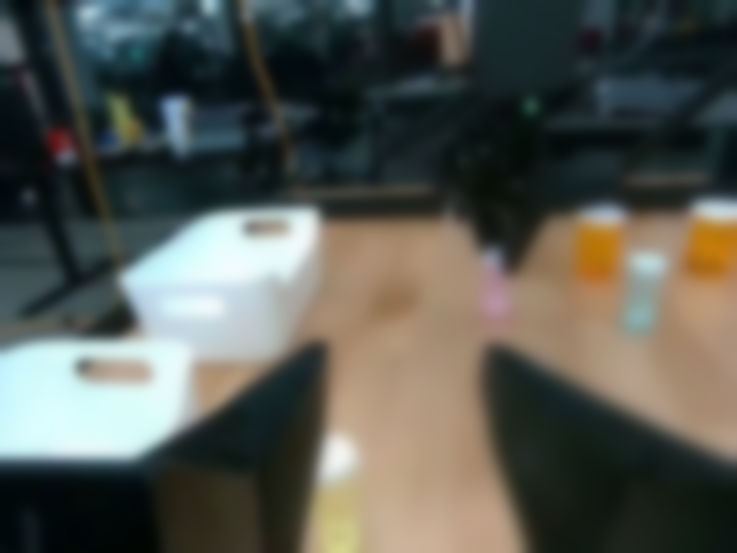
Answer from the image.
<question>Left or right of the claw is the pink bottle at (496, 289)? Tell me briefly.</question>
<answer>Going by the photo, right.</answer>
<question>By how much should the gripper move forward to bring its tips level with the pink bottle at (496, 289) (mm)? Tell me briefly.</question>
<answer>Close to 327 mm.</answer>
